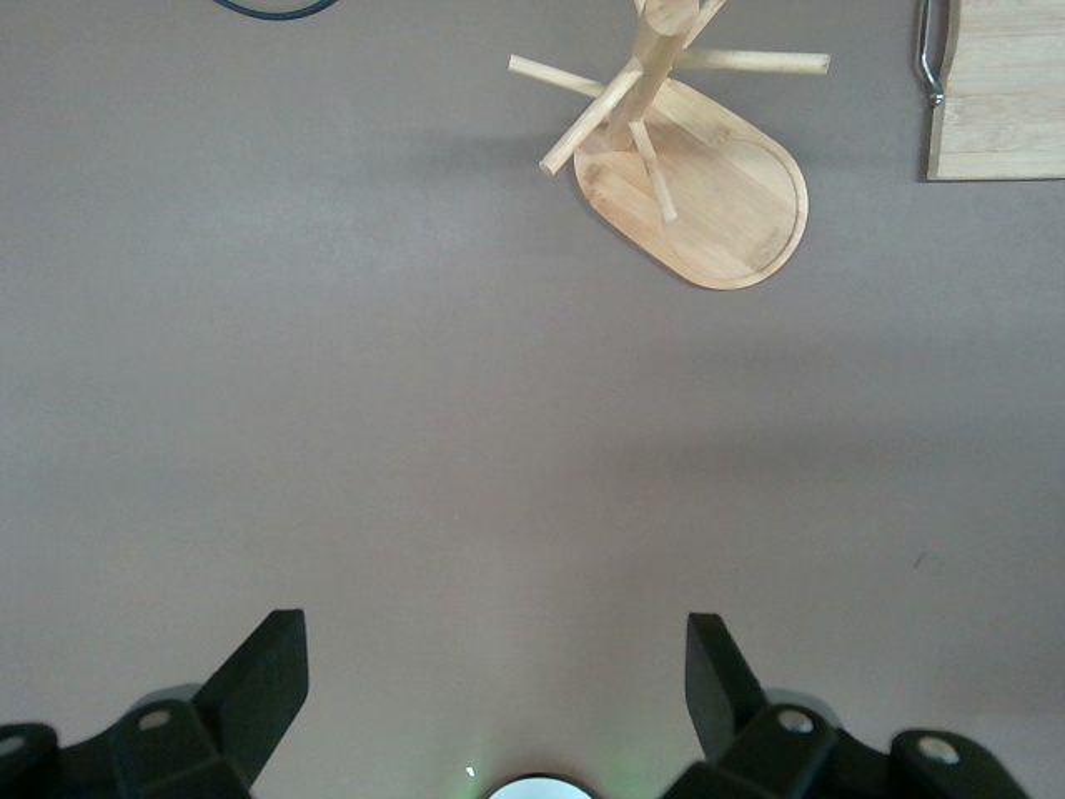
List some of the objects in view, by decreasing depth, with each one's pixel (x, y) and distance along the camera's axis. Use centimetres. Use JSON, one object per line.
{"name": "wooden mug rack", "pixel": [686, 178], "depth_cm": 56.2}
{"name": "wooden tray", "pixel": [1002, 112], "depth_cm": 53.6}

